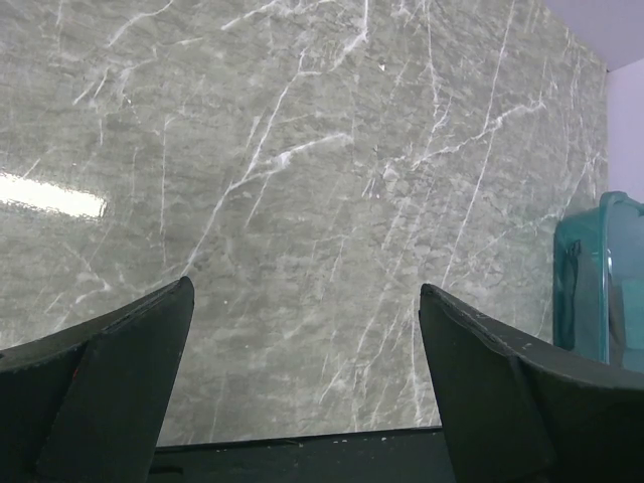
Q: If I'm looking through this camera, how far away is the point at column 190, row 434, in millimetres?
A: Somewhere near 320 millimetres.
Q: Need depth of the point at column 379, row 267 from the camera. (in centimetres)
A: It's roughly 44.1 centimetres from the lens.
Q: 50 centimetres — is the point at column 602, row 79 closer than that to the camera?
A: no
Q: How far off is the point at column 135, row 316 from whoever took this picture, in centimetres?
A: Roughly 10.6 centimetres.
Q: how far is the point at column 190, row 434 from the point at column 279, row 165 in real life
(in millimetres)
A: About 249 millimetres.
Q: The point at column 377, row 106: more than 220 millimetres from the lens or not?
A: yes
